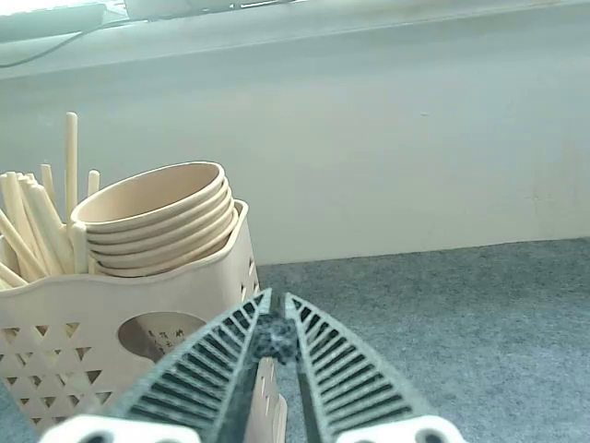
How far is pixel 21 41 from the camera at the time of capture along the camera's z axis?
383mm

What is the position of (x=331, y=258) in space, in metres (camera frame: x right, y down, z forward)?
(0.031, 0.043, 0.491)

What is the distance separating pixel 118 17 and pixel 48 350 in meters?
0.312

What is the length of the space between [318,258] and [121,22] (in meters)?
0.312

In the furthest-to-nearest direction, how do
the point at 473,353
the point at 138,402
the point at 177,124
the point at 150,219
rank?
1. the point at 177,124
2. the point at 473,353
3. the point at 150,219
4. the point at 138,402

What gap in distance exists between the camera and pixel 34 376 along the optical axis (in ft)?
0.717

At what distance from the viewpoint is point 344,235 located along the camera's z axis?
478mm

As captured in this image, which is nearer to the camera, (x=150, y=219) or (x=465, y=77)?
(x=150, y=219)

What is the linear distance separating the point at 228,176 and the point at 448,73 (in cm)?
24.7

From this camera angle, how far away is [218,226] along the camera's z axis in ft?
0.643

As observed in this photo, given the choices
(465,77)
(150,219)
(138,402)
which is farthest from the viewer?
(465,77)

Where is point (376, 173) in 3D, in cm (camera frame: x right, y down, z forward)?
(7.7, -5.2, 44.6)

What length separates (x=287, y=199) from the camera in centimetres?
46.5

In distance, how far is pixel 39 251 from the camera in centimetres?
22.8

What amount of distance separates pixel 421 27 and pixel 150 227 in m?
0.319

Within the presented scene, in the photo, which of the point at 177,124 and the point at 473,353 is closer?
the point at 473,353

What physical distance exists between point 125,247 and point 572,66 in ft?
1.371

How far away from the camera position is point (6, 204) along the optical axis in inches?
9.41

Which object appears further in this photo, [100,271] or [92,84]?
[92,84]

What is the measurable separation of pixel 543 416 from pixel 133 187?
0.292 metres

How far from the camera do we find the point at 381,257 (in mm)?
479

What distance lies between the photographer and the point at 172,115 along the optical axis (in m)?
0.433

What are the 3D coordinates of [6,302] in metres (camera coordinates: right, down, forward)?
(-0.140, 0.038, 0.195)
